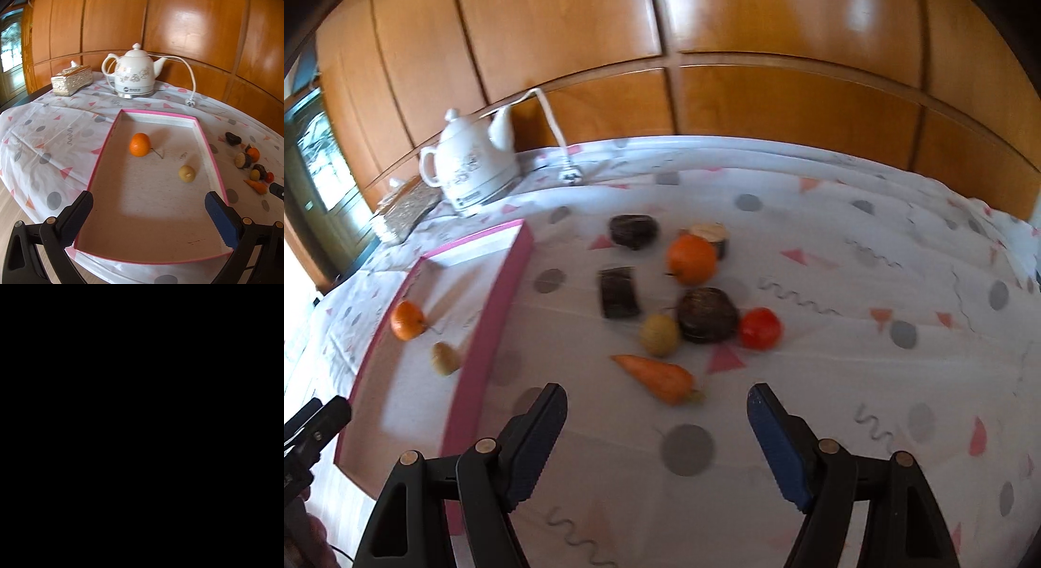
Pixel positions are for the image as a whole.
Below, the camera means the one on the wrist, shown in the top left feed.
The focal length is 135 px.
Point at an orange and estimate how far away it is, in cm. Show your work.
Location: (140, 144)
Opposite edges: (140, 132), (140, 156)
Apparent size = 156 - 132 = 24 px
Real size: about 4.0 cm
Depth = focal length * real size / apparent size = 135 * 4.0 / 24 = 22.5 cm
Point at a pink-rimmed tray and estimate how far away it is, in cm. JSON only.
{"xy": [157, 196], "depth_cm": 18.9}
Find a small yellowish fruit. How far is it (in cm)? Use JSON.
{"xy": [186, 173], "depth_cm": 20.1}
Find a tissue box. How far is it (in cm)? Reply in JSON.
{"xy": [71, 81], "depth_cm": 42.0}
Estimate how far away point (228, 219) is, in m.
0.07
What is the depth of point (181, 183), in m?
0.21
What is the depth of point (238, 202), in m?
0.19
